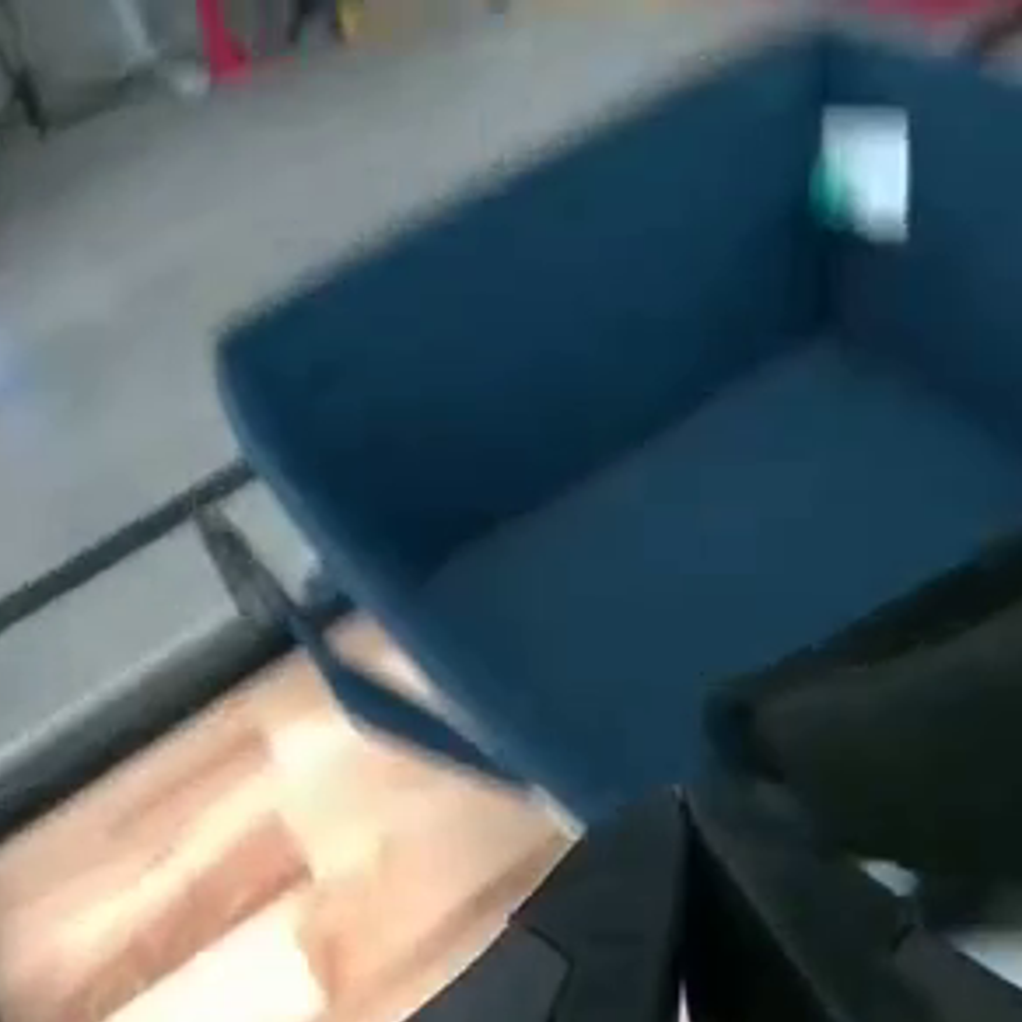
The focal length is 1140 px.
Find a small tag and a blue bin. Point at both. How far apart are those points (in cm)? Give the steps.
Small tag: pixel (862, 176), depth ≈ 45.4 cm
Blue bin: pixel (645, 414), depth ≈ 48.3 cm
Gap across the image ≈ 12.4 cm
Depth gap = 48.3 - 45.4 = 2.9 cm
Straight-line distance = √(gap across the image² + depth gap²) = √(12.4² + 2.9²) = 12.7 cm
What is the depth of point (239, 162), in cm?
271.1
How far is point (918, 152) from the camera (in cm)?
42.6
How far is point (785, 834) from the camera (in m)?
0.092
